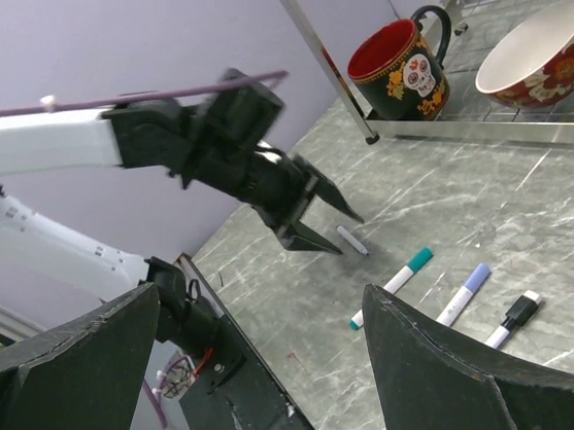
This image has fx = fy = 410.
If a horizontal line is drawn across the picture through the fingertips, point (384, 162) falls above it.
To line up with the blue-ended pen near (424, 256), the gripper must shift right.
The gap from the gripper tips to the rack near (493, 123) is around 43.1 centimeters.
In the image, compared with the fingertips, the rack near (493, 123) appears higher.
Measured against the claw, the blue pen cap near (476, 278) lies right.
